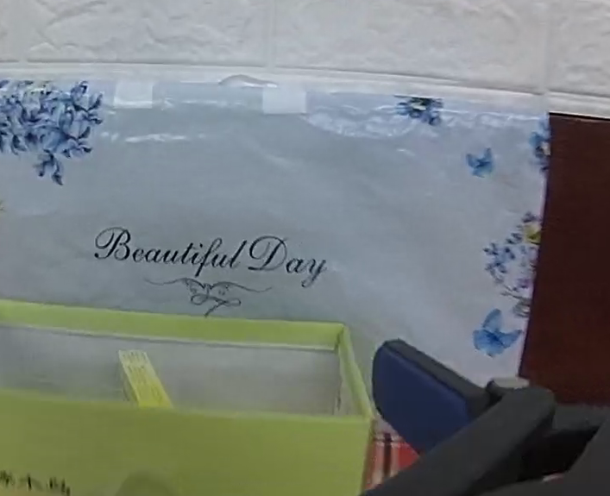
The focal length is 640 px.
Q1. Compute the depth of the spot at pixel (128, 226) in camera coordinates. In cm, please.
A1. Close to 46.3 centimetres.

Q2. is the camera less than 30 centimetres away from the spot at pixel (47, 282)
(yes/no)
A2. No

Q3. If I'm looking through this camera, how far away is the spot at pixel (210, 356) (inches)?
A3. It's about 18.4 inches away.

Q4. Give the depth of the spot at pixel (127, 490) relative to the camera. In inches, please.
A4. I'd say 12.5 inches.

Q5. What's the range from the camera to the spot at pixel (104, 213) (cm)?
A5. That's 46.1 centimetres.

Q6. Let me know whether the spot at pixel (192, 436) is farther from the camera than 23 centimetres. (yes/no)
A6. Yes

